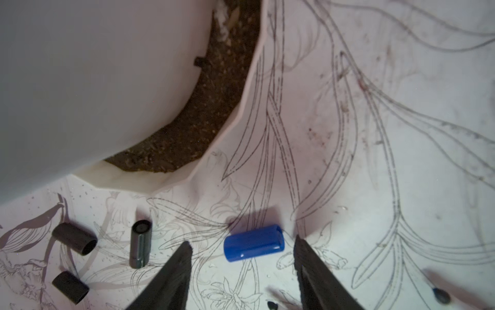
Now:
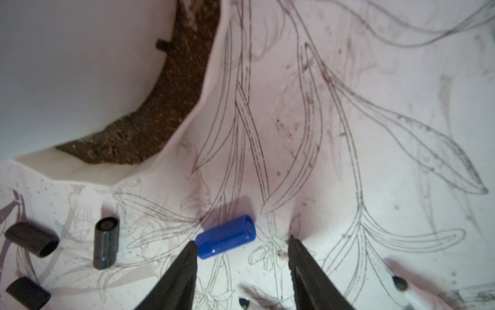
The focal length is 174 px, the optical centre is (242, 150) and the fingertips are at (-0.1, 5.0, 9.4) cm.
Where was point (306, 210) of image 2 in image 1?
[337, 218]
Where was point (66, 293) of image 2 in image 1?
[102, 287]
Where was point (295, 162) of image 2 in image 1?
[328, 170]
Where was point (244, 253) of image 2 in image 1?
[273, 258]
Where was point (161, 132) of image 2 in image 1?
[194, 142]
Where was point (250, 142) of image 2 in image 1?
[281, 151]
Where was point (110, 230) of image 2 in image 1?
[145, 232]
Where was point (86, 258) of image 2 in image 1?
[121, 257]
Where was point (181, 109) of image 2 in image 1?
[214, 121]
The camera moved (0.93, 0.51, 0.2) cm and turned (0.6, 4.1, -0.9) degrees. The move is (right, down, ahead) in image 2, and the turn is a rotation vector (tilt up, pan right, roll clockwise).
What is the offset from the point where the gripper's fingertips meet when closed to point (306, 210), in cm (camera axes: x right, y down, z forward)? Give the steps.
In image 1: (337, 218)
Lens distortion: small
Corrected for the turn = (337, 218) rotated by (-0.6, -4.1, 0.9) degrees = (321, 219)
Parallax in x = 321 - 306 = 15 px
Pixels from centre = 321 - 242 = 79 px
Depth = (focal length · move right - pixels from centre · move ahead) / parallax = (174 · 0.93 - 79 · 0.2) / 15 = (161.82 - 15.8) / 15 = 146.02 / 15 = 9.7 cm
Right of the camera ≈ 3.5 cm
Down from the camera ≈ 3.1 cm
Offset = (right, down, depth) - fingertips = (3.5, 3.1, 9.7) - (-0.1, 5.0, 9.4) = (3.6, -1.9, 0.3) cm
Between the fingers? maybe
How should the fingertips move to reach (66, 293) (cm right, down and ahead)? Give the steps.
In image 1: (102, 287)
Lens distortion: small, but non-square pixels can throw off triangulation
Depth ≈ 17.0 cm
Right of the camera ≈ -17.3 cm
Down from the camera ≈ 13.0 cm
Offset = (right, down, depth) - fingertips = (-17.3, 13.0, 17.0) - (-0.1, 5.0, 9.4) = (-17.2, 8.0, 7.6) cm
Between the fingers? no
